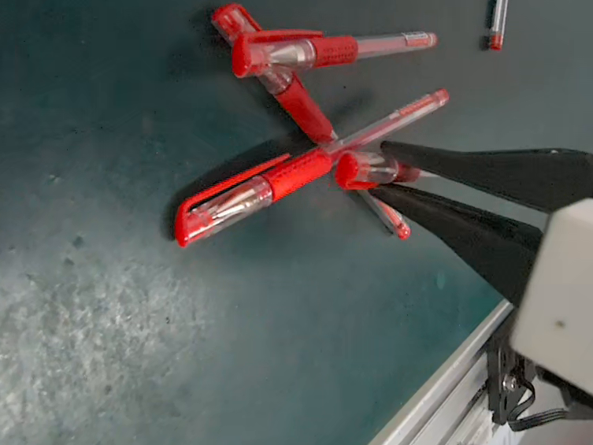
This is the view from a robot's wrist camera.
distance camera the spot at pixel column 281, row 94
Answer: I'd estimate 198 mm.
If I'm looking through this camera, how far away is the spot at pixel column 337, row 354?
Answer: The camera is 253 mm from the spot at pixel column 337, row 354.
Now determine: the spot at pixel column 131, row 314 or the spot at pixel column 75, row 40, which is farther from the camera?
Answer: I think the spot at pixel column 131, row 314.
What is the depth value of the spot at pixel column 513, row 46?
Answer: About 369 mm.
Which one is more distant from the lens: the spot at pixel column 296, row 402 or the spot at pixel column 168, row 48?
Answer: The spot at pixel column 296, row 402 is the farther one.
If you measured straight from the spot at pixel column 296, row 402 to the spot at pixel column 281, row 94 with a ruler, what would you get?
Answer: roughly 123 mm
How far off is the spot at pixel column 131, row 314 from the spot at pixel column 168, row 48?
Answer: Roughly 79 mm in a straight line.
